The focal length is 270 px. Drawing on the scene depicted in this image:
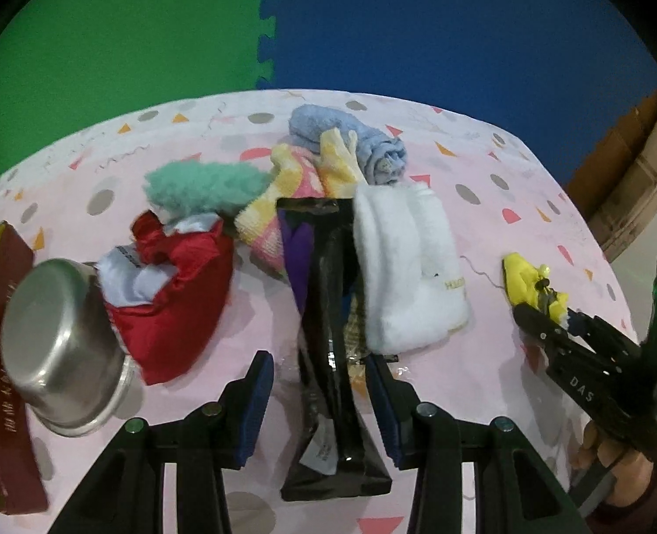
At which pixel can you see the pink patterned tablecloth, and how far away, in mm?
[520, 193], 303 mm

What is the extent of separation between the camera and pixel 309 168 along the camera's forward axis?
0.541ft

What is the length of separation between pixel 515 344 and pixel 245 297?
20.2 centimetres

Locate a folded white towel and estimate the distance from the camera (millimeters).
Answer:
(406, 271), 112 millimeters

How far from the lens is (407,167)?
263 mm

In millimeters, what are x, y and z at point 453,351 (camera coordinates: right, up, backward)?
(83, -54, -157)

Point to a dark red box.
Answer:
[3,377]

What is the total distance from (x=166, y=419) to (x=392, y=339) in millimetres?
123

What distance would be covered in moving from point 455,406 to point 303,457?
0.329 ft

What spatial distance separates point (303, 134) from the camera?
225 millimetres

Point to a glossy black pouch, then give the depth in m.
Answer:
(332, 355), 0.101 m

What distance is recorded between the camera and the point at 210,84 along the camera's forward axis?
0.994 feet

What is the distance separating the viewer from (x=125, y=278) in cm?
10.5

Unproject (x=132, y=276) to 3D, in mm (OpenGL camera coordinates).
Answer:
(-95, -3, -106)

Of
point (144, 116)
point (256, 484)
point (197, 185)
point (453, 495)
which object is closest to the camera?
point (453, 495)

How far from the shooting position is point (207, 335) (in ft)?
0.418

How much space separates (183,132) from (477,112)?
0.523 meters

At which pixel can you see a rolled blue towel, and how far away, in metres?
(371, 144), 0.203 metres

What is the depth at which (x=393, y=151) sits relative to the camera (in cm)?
21.3

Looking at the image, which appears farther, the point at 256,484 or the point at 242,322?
the point at 242,322

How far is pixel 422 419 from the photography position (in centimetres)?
6.9

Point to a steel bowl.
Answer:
(60, 346)

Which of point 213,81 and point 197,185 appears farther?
point 213,81
